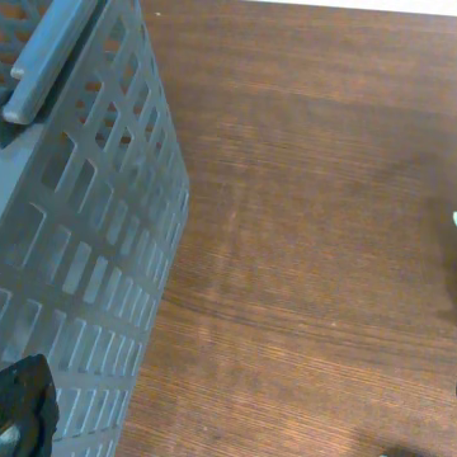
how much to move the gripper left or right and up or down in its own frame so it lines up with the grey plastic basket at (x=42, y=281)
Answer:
left: 0.099 meters, down: 0.032 meters
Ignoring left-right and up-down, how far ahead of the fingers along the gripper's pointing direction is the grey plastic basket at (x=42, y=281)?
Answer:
0.087 meters
